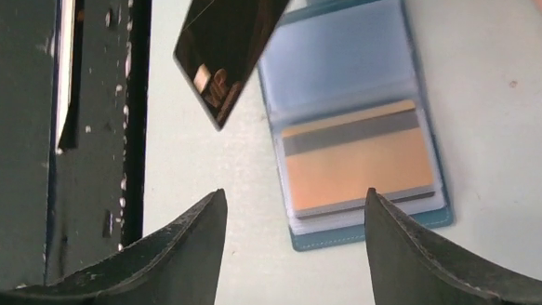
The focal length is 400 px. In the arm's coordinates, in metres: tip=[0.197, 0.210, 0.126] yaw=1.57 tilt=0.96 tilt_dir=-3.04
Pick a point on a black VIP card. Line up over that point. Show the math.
Black VIP card: at (235, 10)
Spot straight below the gripper: (319, 192)
Error right in the picture: about -0.025 m
Error up in the picture: about 0.078 m
Picture right, in the arm's axes = (cos(yaw), sin(yaw)) = (cos(1.57), sin(1.57)) = (0.001, 1.000)
Picture up, in the arm's axes = (-sin(yaw), cos(yaw)) = (-1.000, 0.001)
Move = error right * picture right + error up * picture up = -0.025 * (0.001, 1.000) + 0.078 * (-1.000, 0.001) = (-0.078, -0.025) m
New position = tip + move = (0.197, 0.210) + (-0.078, -0.025) = (0.119, 0.185) m
Length of the move = sqrt((-0.078)^2 + (-0.025)^2) = 0.082 m
Lined up already (within 0.02 m)? 0.082 >= 0.02, so no
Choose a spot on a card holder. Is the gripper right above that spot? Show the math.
Card holder: at (339, 66)
Spot straight below the gripper: (319, 192)
Error right in the picture: about 0.013 m
Error up in the picture: about 0.081 m
Picture right, in the arm's axes = (cos(yaw), sin(yaw)) = (cos(1.57), sin(1.57)) = (0.001, 1.000)
Picture up, in the arm's axes = (-sin(yaw), cos(yaw)) = (-1.000, 0.001)
Move = error right * picture right + error up * picture up = 0.013 * (0.001, 1.000) + 0.081 * (-1.000, 0.001) = (-0.081, 0.013) m
New position = tip + move = (0.197, 0.210) + (-0.081, 0.013) = (0.116, 0.223) m
Length of the move = sqrt((-0.081)^2 + 0.013^2) = 0.082 m
Lined up (within 0.02 m)? 0.082 >= 0.02, so no
